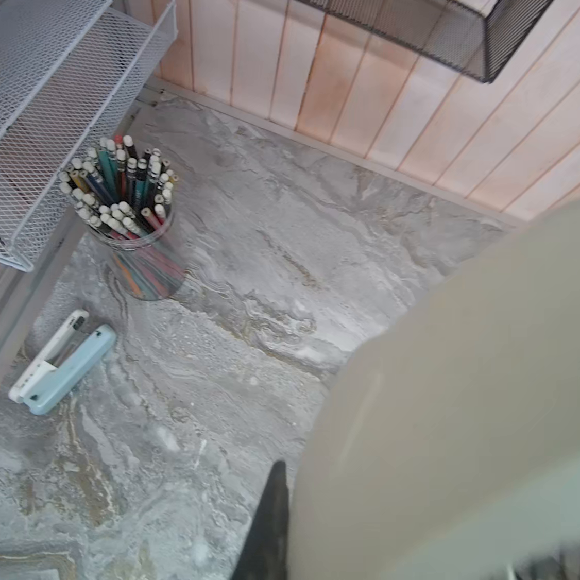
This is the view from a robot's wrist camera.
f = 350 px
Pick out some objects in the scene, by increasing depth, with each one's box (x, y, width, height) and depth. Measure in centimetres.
1. light blue stapler: [8, 310, 108, 105]; 37.6 cm
2. mesh pencil cup: [92, 208, 94, 93]; 38.1 cm

